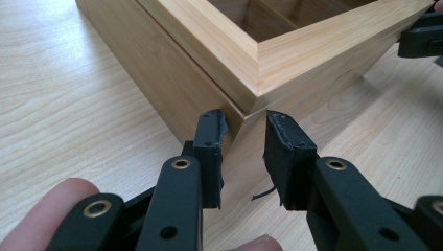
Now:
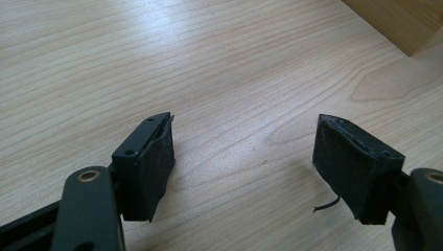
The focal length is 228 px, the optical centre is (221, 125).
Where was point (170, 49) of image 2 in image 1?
out of view
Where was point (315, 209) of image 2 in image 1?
moved
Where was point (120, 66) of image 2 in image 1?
out of view
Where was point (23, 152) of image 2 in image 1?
out of view
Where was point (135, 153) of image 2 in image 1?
on the gripper
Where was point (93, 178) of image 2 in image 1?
on the gripper
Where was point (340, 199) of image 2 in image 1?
on the gripper
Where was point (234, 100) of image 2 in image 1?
out of view
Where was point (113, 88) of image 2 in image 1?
out of view
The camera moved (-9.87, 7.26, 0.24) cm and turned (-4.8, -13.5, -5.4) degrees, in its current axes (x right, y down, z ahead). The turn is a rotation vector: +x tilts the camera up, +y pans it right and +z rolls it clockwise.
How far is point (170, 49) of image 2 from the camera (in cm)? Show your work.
In image 1: out of view, so can't triangulate
Depth ≈ 13.9 cm
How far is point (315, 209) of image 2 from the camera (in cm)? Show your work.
In image 1: it moved, so can't triangulate
Depth ≈ 9.9 cm
